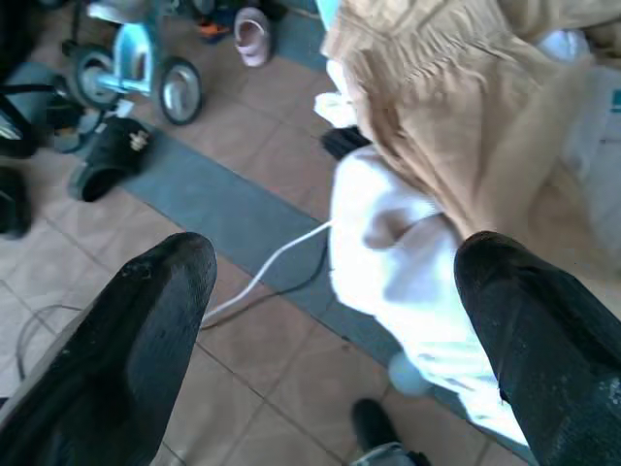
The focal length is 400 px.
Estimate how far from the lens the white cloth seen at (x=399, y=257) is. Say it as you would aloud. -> one hundred seventy-five millimetres
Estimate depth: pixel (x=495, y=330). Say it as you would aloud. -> eighty-three millimetres
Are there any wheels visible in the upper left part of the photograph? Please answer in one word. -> Yes
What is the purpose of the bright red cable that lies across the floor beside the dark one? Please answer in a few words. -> The cable is white, not red; its purpose is unclear.
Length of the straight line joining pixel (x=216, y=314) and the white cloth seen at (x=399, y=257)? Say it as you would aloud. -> seven hundred seventy-four millimetres
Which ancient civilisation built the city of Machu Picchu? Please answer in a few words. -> The Inca civilisation.
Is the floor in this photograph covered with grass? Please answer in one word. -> No
